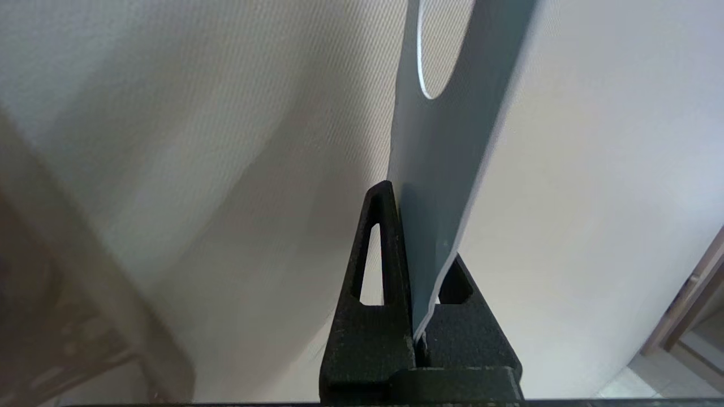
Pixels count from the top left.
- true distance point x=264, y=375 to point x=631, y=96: 31 centimeters
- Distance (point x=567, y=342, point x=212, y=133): 53 centimeters
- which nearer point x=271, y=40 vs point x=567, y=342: point x=271, y=40
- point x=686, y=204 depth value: 48 centimeters
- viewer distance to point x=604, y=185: 31 centimeters
